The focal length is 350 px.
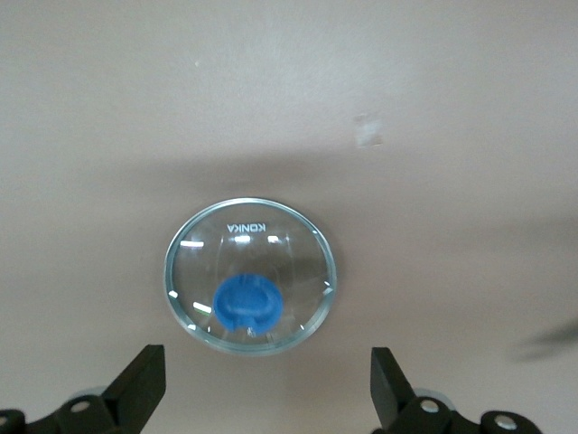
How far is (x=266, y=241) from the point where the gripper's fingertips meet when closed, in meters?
0.192

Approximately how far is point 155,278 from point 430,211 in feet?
0.946

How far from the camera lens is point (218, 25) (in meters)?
0.294

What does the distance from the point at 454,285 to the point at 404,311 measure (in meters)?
0.061

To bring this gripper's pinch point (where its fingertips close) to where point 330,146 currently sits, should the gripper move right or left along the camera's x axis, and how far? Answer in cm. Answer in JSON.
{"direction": "right", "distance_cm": 4.6}

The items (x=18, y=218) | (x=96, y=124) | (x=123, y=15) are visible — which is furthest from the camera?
(x=18, y=218)

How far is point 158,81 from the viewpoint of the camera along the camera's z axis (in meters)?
0.305

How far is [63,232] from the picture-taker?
0.341 metres

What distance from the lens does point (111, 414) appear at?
0.109 m

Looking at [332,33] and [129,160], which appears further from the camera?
[129,160]

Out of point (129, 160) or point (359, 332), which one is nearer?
point (129, 160)

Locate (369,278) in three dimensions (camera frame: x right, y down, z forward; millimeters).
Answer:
(83, 61, 371)

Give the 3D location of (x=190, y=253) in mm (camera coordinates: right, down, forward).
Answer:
(-102, 33, 352)

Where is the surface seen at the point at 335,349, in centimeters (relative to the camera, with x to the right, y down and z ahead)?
(4.9, 14.5, 39.5)

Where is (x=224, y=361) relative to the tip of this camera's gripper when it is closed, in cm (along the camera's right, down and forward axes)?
(-6.6, 9.6, 22.9)

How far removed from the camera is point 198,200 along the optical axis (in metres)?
0.338

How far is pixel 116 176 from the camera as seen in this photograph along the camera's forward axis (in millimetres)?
327

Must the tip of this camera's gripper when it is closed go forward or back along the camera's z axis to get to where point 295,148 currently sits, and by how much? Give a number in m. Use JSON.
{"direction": "forward", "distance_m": 0.163}

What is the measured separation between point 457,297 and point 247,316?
22.9 centimetres

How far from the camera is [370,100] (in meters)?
0.318

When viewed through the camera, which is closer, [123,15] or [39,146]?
[123,15]

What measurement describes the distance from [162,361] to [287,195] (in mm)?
215

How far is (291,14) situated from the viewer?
11.59 inches

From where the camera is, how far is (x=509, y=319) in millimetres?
394

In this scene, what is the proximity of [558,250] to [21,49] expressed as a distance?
548 millimetres

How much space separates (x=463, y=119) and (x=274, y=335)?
11.44 inches

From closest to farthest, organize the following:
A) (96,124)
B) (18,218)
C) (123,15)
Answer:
(123,15), (96,124), (18,218)
